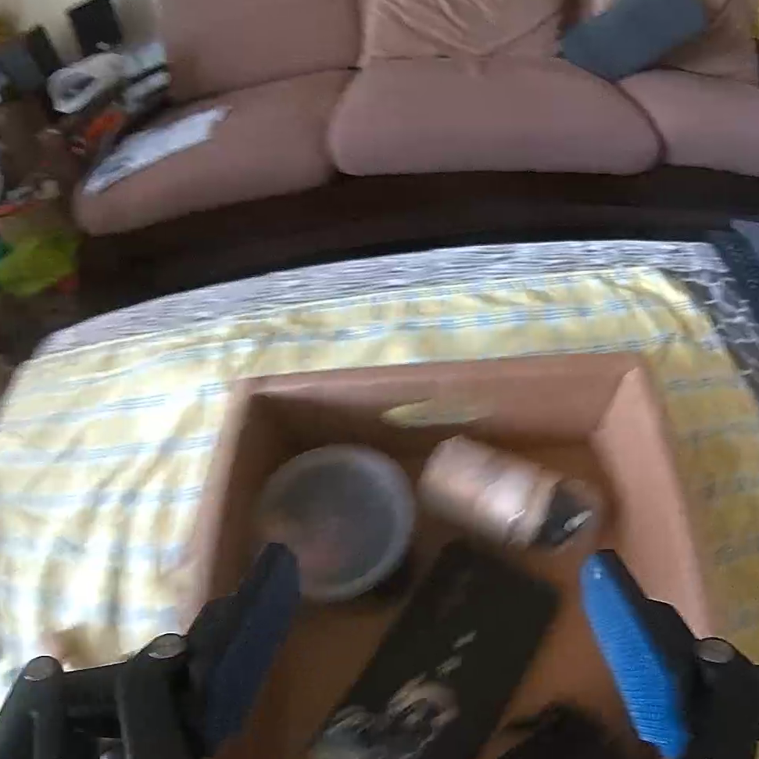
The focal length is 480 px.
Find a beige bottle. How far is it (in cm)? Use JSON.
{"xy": [492, 491], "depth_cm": 25.9}
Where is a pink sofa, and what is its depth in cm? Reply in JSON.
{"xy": [492, 116], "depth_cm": 73.7}
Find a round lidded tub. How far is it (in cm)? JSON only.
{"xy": [339, 514], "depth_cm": 24.2}
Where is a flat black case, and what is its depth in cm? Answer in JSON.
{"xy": [452, 686], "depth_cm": 23.0}
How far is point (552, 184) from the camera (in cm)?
82.9
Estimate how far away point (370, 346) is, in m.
0.382
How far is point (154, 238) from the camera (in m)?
0.842
